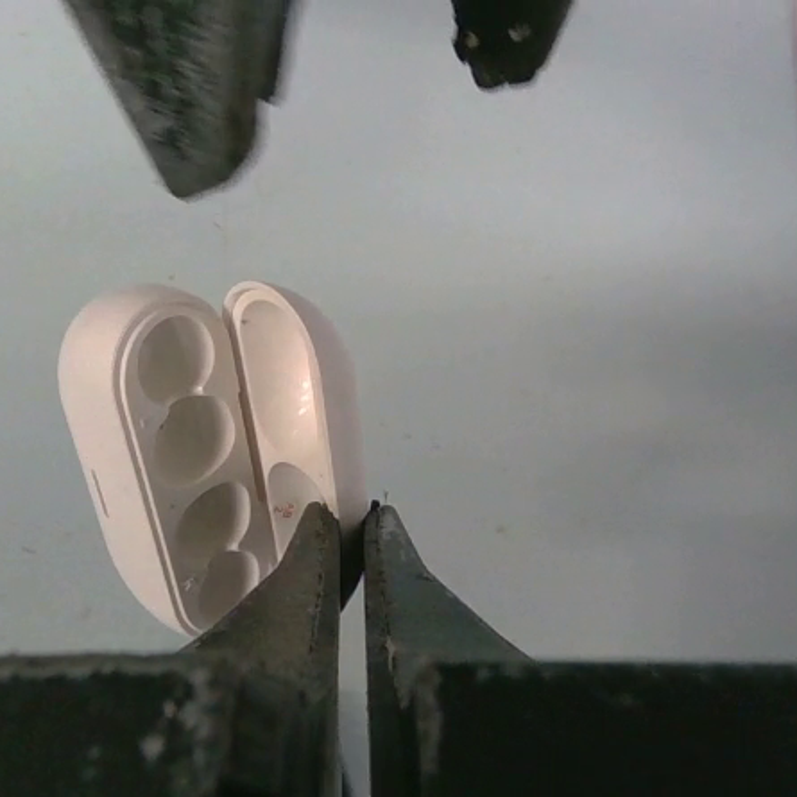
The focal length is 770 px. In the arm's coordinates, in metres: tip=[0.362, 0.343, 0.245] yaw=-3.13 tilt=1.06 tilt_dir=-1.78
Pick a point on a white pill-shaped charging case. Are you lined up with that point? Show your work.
White pill-shaped charging case: pixel (206, 393)
Spot straight below the gripper: (183, 532)
Gap right in the picture ≈ -0.032 m (measured parallel to the ground, though from here the point appears right of the landing spot)
Gap up in the picture ≈ 0.020 m
Picture right, in the arm's axes = (cos(yaw), sin(yaw)) = (cos(-3.13), sin(-3.13)) = (-1.000, -0.012)
Picture up, in the arm's axes = (-sin(yaw), cos(yaw)) = (0.012, -1.000)
Move = gap right × picture right + gap up × picture up = -0.032 × (-1.000, -0.012) + 0.020 × (0.012, -1.000) = (0.032, -0.020) m
Goal = tip + move = (0.362, 0.343) + (0.032, -0.020) = (0.394, 0.323) m
Length of the move = √(0.032² + (-0.020)²) = 0.038 m
Lined up (within 0.02 m)? 0.038 ≥ 0.02, so no
